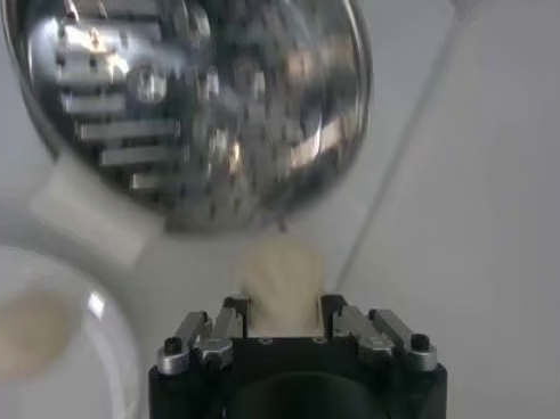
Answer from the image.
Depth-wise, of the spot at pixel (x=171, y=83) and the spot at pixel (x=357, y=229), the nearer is the spot at pixel (x=171, y=83).
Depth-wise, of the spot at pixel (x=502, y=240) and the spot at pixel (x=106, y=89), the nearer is the spot at pixel (x=106, y=89).
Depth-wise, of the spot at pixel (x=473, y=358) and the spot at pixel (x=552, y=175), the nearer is the spot at pixel (x=473, y=358).
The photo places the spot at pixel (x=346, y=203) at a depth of 60.8 centimetres.
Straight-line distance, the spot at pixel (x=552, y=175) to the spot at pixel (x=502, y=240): 17.6 centimetres.
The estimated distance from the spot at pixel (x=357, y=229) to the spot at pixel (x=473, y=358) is 25.0 centimetres.
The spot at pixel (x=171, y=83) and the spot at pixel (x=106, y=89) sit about 5.7 centimetres from each other.
